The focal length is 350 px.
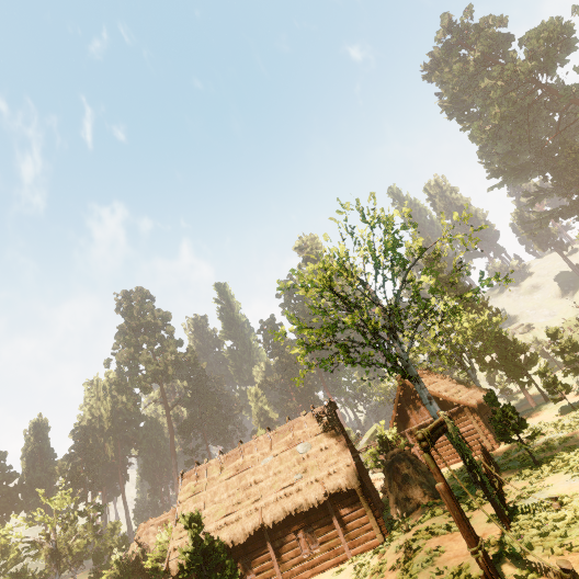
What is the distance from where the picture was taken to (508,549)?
10.2 meters

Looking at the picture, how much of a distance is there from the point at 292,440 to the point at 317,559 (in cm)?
663

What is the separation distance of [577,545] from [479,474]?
134 inches

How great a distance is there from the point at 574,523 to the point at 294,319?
13241 mm

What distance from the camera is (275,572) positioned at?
66.7 ft

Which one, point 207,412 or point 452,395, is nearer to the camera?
point 452,395

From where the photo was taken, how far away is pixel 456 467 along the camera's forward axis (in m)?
29.2

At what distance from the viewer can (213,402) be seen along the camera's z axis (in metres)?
77.5

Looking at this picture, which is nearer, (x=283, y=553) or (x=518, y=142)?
(x=283, y=553)

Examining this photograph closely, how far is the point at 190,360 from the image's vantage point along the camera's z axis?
255 feet

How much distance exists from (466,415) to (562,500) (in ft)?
65.3

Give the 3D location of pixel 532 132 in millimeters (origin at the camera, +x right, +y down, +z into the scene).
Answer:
(45156, -29487, 65475)

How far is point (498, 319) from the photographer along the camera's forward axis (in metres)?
40.5

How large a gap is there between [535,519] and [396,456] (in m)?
10.8

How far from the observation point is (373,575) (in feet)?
49.9

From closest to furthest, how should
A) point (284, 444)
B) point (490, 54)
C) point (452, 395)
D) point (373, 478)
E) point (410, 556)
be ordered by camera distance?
point (410, 556) → point (284, 444) → point (452, 395) → point (373, 478) → point (490, 54)

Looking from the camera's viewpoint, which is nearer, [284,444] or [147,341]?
[284,444]

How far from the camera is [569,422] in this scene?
26.3 meters

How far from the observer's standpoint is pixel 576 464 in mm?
14599

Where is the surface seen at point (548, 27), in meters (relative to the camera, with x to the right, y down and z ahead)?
(40.07, -40.62, 53.54)

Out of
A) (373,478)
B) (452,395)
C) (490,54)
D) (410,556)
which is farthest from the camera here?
(490,54)

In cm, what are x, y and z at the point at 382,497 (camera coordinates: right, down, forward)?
(792, 1790, 3177)

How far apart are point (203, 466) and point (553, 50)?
7538 cm
